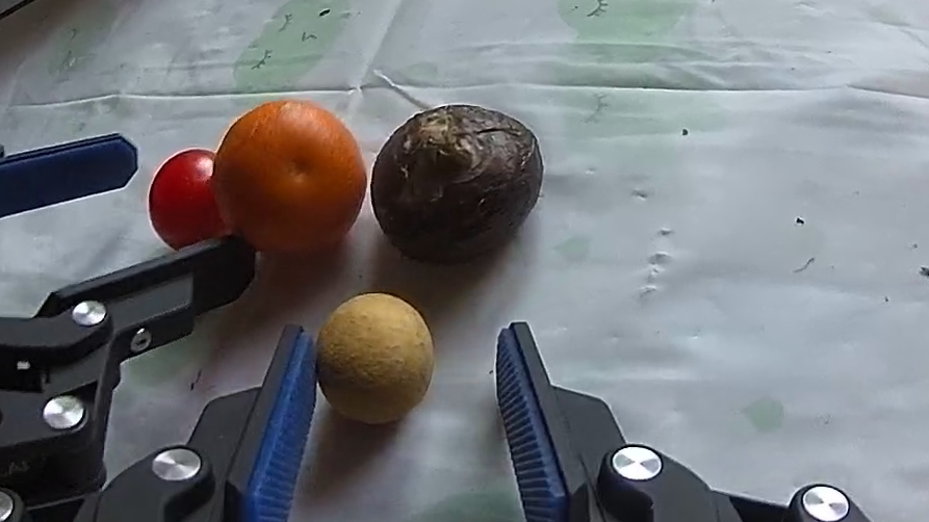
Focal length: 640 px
Prompt: The dark wrinkled fruit at 455,176 less wide than 26 mm? True or false?
Response: false

Prompt: How far is the red tomato at 183,209 from where the picture was taken? No need to be exact. Reply in plain English.
Response: The camera sees the red tomato at 183,209 at a depth of 167 mm.

Prompt: which of the dark wrinkled fruit at 455,176 and the small tan round fruit at 373,340 does the camera see from farther away
Reply in plain English.
Response: Comparing the small tan round fruit at 373,340 and the dark wrinkled fruit at 455,176, the more distant object is the dark wrinkled fruit.

